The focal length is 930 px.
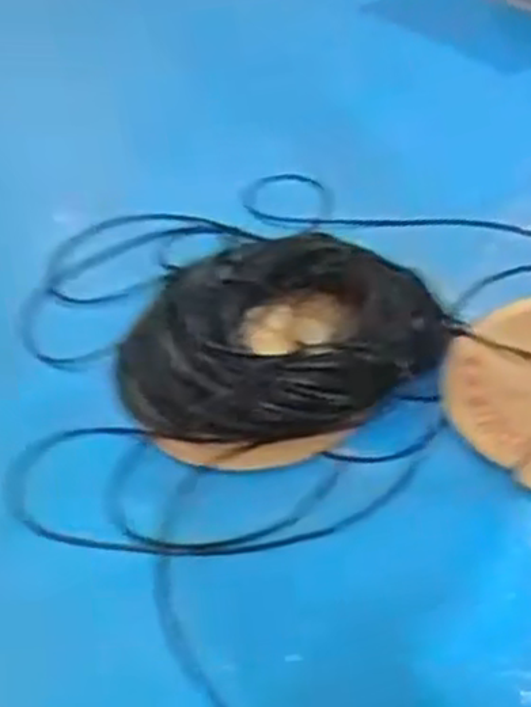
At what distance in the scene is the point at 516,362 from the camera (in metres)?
1.613

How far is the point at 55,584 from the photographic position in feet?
4.652

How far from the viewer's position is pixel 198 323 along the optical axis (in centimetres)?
168.7

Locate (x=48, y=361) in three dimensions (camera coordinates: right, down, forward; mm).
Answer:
(-393, 18, 1704)

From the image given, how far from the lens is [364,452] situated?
1.511 m

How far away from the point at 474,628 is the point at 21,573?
0.693 m

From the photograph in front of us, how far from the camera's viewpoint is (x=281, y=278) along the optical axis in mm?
1780

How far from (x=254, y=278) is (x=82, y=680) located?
2.613 feet

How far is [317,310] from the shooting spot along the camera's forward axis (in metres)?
1.748

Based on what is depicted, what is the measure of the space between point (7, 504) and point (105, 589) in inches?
9.06

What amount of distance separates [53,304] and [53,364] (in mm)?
176

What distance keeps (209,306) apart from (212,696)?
0.737 meters

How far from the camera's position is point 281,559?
140.6 centimetres

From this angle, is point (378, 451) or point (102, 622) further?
point (378, 451)

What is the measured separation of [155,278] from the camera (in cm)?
186.2

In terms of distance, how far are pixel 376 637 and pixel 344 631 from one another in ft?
0.159

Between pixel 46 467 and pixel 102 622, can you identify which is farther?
pixel 46 467

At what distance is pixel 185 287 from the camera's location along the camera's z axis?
5.814ft

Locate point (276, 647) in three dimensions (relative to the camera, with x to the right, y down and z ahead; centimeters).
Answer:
(1.6, 42.8, 131.6)

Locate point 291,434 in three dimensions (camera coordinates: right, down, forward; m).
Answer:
(0.043, 0.136, 1.522)
